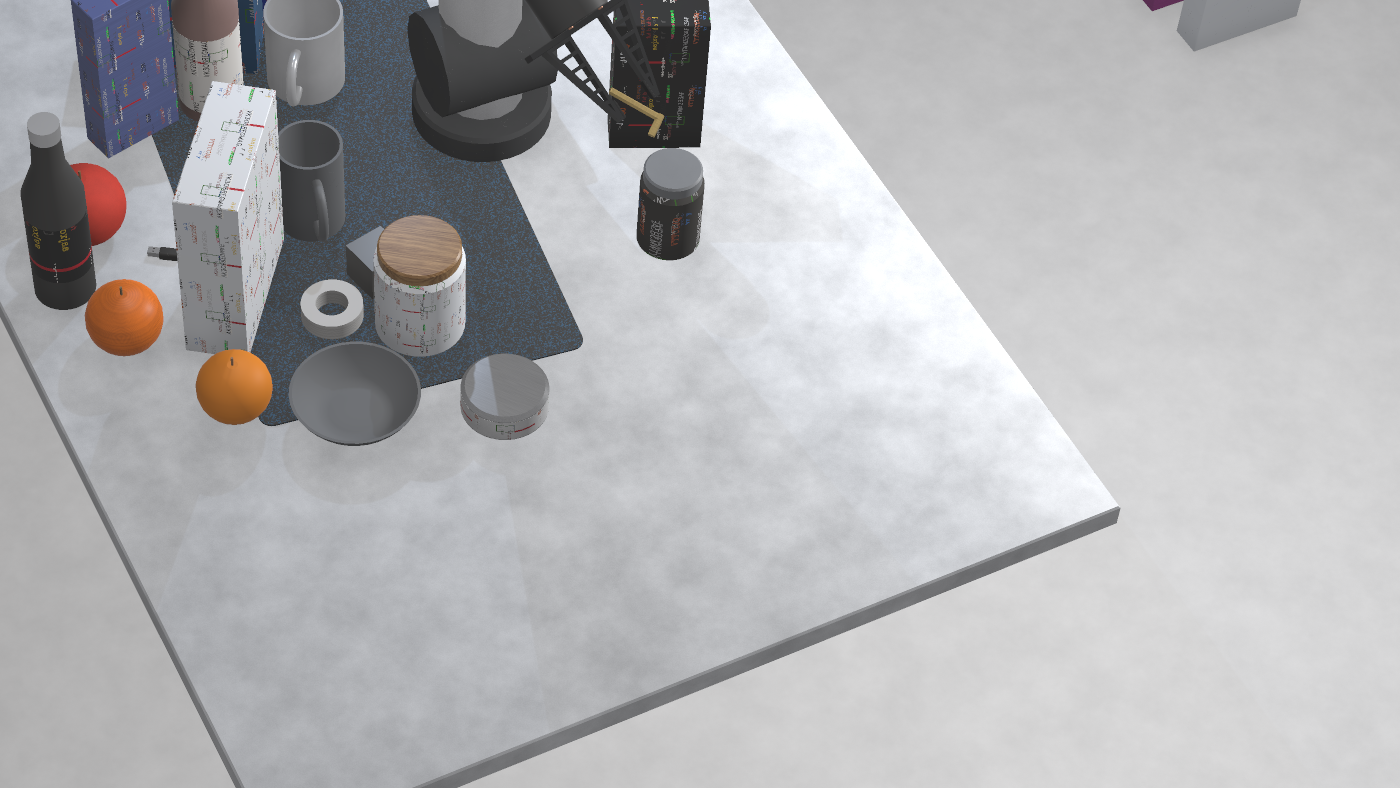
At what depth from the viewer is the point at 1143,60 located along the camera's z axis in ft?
15.752

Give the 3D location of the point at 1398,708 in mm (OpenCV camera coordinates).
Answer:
(873, 393, 4103)

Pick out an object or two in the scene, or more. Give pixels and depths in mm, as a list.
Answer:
- box (673,71): 3301 mm
- bowl (354,393): 3151 mm

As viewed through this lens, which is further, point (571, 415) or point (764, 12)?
point (764, 12)

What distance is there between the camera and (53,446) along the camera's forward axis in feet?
13.889

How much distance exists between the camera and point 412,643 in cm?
298.0

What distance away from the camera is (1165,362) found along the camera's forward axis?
14.560 ft

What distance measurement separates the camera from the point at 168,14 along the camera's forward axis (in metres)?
3.250

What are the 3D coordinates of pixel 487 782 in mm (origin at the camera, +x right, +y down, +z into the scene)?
(-256, 468, 3953)

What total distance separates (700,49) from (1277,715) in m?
1.312

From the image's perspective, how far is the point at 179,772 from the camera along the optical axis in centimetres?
393.6

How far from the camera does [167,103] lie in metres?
3.337

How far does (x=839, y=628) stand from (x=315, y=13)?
0.883m

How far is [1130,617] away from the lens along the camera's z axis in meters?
4.166

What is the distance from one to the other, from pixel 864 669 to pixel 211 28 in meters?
1.289

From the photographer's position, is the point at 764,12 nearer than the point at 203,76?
No

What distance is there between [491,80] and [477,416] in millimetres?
377
